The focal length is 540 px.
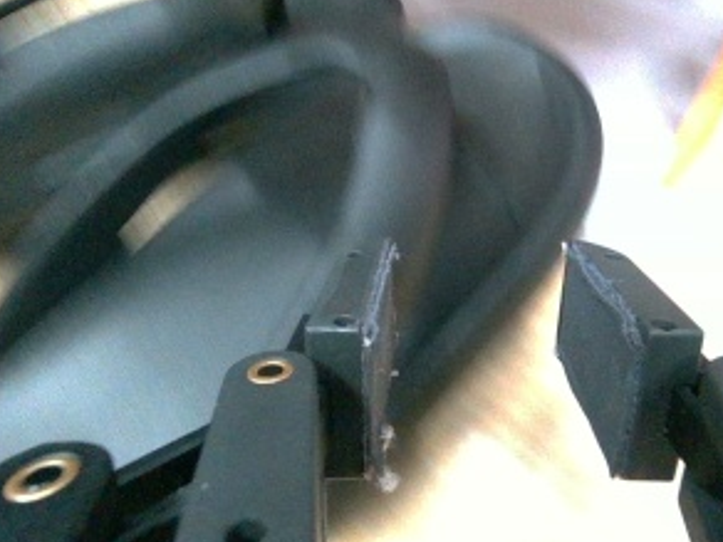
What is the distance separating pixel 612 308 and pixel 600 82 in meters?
0.178

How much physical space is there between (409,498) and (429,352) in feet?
0.134

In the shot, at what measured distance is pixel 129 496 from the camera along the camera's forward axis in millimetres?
65

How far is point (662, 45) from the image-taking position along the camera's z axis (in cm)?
22.9

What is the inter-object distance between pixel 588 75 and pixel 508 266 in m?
0.110

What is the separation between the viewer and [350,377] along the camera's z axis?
75 millimetres

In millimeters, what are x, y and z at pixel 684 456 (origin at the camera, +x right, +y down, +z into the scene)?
(43, 25, 68)

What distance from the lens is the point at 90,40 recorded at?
239mm

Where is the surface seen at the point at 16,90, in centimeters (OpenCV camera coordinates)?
(-13.9, -7.4, 23.5)

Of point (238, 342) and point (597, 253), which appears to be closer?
point (597, 253)

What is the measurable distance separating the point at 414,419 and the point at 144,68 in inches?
7.32

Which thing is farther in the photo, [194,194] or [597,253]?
[194,194]

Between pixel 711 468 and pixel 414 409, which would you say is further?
pixel 414 409

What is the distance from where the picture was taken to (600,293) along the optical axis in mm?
83

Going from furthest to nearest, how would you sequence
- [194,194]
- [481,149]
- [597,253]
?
[194,194], [481,149], [597,253]

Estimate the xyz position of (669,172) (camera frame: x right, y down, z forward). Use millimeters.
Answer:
(107, -34, 174)

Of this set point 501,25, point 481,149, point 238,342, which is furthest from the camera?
point 501,25

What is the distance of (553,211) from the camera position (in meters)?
0.182

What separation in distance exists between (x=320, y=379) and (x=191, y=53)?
20.5cm

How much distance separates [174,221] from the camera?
0.219 m

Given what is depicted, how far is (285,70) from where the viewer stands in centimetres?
23.4

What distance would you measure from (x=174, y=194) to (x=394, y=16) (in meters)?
0.124

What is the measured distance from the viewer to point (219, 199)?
0.724 ft
